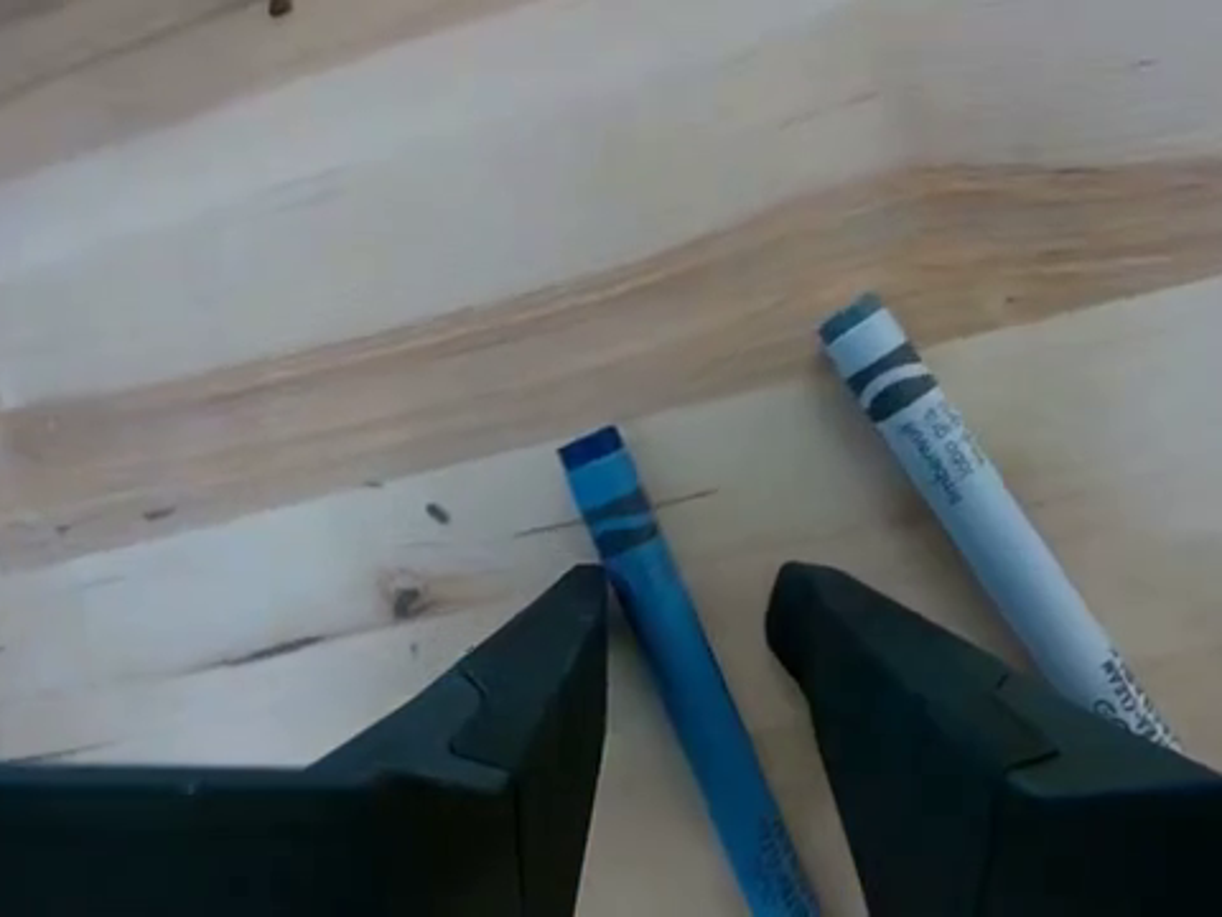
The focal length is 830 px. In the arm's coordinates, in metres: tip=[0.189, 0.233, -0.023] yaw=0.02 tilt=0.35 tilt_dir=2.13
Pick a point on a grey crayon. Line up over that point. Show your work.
Grey crayon: pixel (981, 520)
Spot straight below the gripper: (718, 609)
Offset right in the picture ≈ 0.029 m
Offset up in the picture ≈ 0.014 m
Picture right, in the arm's axes = (cos(yaw), sin(yaw)) = (cos(0.02), sin(0.02)) = (1.000, 0.020)
Picture up, in the arm's axes = (-sin(yaw), cos(yaw)) = (-0.020, 1.000)
Move = offset right × picture right + offset up × picture up = 0.029 × (1.000, 0.020) + 0.014 × (-0.020, 1.000) = (0.029, 0.015) m
New position = tip + move = (0.189, 0.233) + (0.029, 0.015) = (0.218, 0.248) m
Length of the move = √(0.029² + 0.015²) = 0.033 m
Lined up already (within 0.02 m)? 0.033 ≥ 0.02, so no
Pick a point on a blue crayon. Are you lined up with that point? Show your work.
Blue crayon: pixel (675, 648)
Spot straight below the gripper: (718, 609)
Offset right in the picture ≈ -0.003 m
Offset up in the picture ≈ -0.001 m
Picture right, in the arm's axes = (cos(yaw), sin(yaw)) = (cos(0.02), sin(0.02)) = (1.000, 0.020)
Picture up, in the arm's axes = (-sin(yaw), cos(yaw)) = (-0.020, 1.000)
Move = offset right × picture right + offset up × picture up = -0.003 × (1.000, 0.020) + (-0.001) × (-0.020, 1.000) = (-0.003, -0.001) m
New position = tip + move = (0.189, 0.233) + (-0.003, -0.001) = (0.186, 0.232) m
Length of the move = √((-0.003)² + (-0.001)²) = 0.003 m
Lined up (within 0.02 m)? 0.003 < 0.02, so yes
